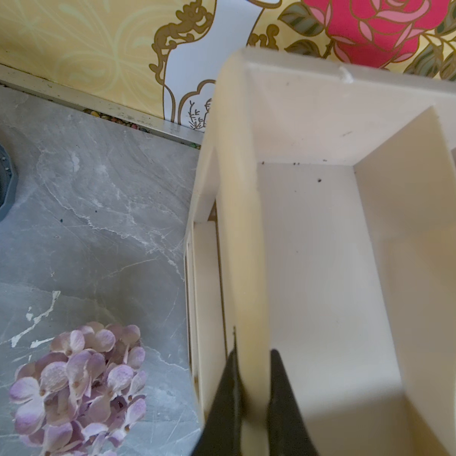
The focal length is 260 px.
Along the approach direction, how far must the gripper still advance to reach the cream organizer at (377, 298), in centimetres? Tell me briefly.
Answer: Looks like 7.7 cm.
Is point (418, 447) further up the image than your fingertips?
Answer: No.
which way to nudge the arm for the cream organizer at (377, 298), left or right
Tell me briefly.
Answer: Confirmed: right.
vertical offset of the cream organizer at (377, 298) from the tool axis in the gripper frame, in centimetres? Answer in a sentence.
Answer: It's 4.0 cm down.
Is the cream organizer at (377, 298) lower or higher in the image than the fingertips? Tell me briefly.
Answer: The cream organizer at (377, 298) is higher in the image.
